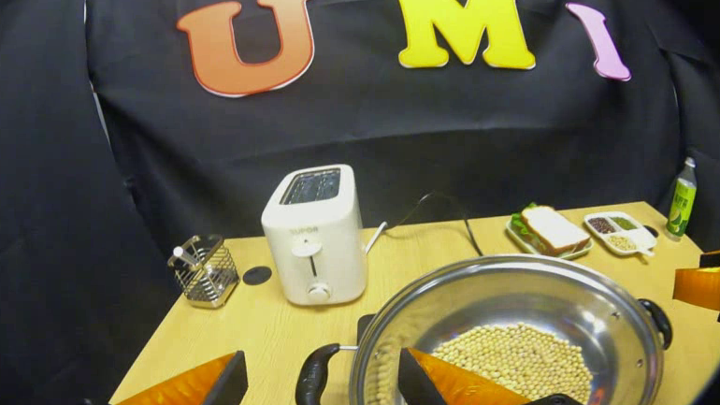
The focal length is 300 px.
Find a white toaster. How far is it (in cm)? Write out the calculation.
Pixel: (314, 235)
Opposite edges: (269, 244), (361, 231)
Size in pixels = sqrt((361 - 269)**2 + (244 - 231)**2) = 93 px
Physical size ~ 10.9 cm
Distance from the camera = focal length * physical size / size in pixels = 300 * 10.9 / 93 = 35.2 cm
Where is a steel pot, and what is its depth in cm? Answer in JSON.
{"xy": [507, 293], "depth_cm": 25.3}
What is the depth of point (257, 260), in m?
0.518
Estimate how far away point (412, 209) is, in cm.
62.3
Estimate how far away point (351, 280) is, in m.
0.376
